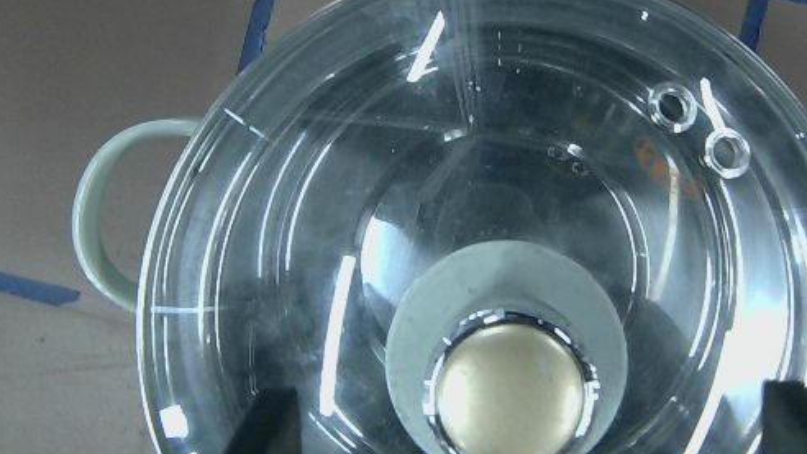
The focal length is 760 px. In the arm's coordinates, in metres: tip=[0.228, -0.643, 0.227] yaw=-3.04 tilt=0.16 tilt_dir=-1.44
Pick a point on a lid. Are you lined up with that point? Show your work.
Lid: at (456, 258)
Going straight down, the gripper lands at: (518, 363)
Gap right in the image ~ -0.016 m
Gap up in the image ~ 0.024 m
Image right, in the arm's axes = (cos(yaw), sin(yaw)) = (cos(-3.04), sin(-3.04)) = (-0.995, -0.101)
Image up, in the arm's axes = (-sin(yaw), cos(yaw)) = (0.101, -0.995)
Move = gap right * image right + gap up * image up = -0.016 * (-0.995, -0.101) + 0.024 * (0.101, -0.995) = (0.018, -0.022) m
Goal = tip + move = (0.228, -0.643) + (0.018, -0.022) = (0.246, -0.665) m
Distance to move = sqrt(0.018**2 + (-0.022)**2) = 0.028 m
Lined up (within 0.02 m)? 0.028 >= 0.02, so no
